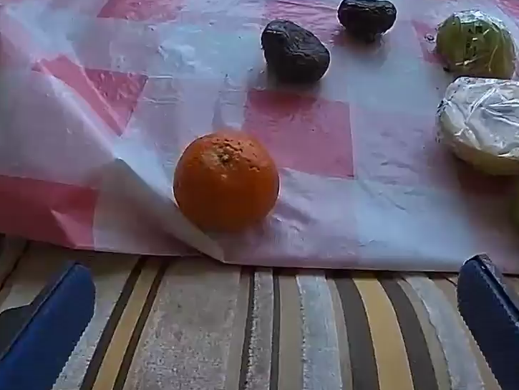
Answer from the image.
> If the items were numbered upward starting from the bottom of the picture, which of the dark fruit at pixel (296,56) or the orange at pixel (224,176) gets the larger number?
the dark fruit
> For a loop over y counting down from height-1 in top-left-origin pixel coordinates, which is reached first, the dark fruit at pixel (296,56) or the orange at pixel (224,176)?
the orange
